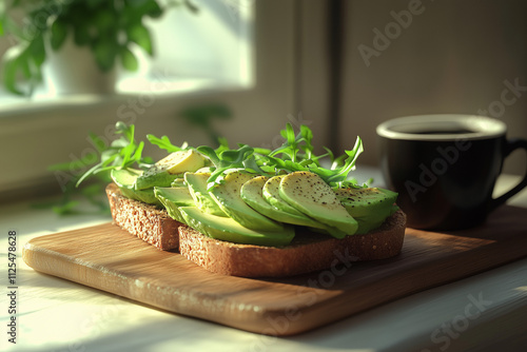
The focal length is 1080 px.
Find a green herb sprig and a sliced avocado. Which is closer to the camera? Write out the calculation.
Green herb sprig: pixel (119, 153), depth: about 75.3 cm
Sliced avocado: pixel (234, 229), depth: about 61.5 cm
Depths: 61.5 < 75.3
Closer to the camera: sliced avocado
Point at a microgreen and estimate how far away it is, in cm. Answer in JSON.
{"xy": [310, 158], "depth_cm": 70.5}
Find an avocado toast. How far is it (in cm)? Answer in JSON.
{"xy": [258, 209], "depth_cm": 61.0}
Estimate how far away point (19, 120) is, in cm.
89.6
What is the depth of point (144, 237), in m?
0.690
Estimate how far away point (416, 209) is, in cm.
70.9
